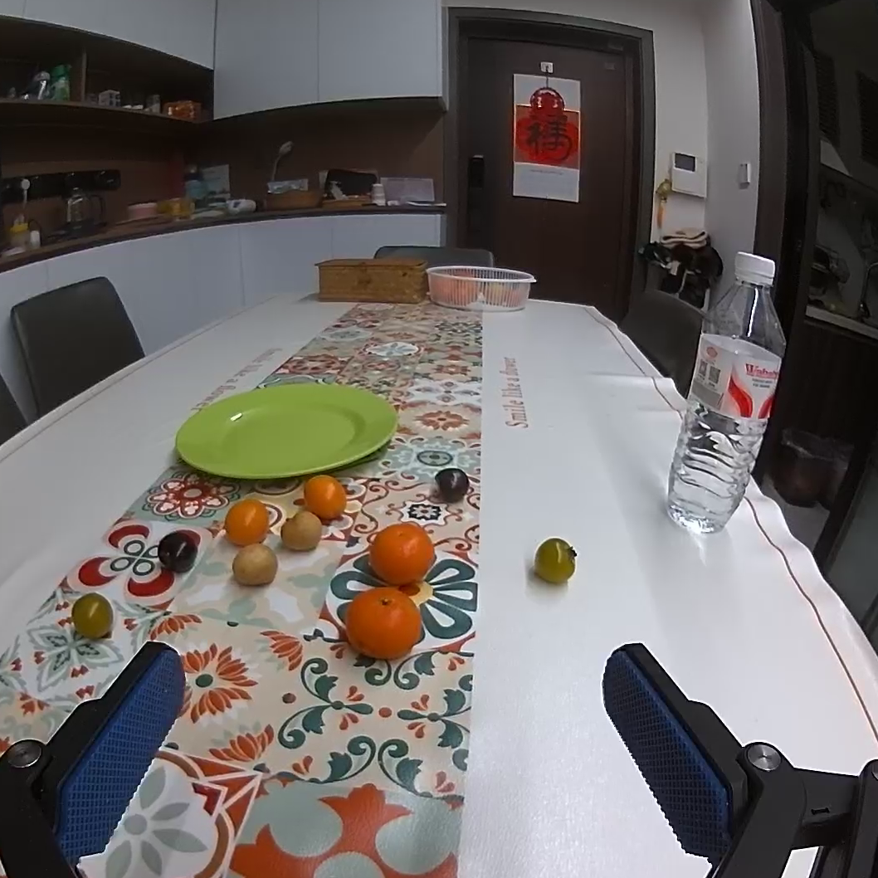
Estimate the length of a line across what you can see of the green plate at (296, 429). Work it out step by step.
Physical size ≈ 21.9 cm
Edges: (176, 446), (397, 415)
Size in the image = √((397 − 176)² + (446 − 415)²) = 223 px
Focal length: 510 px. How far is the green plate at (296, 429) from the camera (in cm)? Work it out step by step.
Distance = focal length × physical size / size in the image = 510 × 21.9 / 223 = 50.1 cm
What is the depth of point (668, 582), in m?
0.32
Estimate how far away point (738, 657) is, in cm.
25.5
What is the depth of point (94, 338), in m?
1.12
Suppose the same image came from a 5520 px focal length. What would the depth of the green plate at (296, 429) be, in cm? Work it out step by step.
Distance = focal length × physical size / size in the image = 5520 × 21.9 / 223 = 542.1 cm
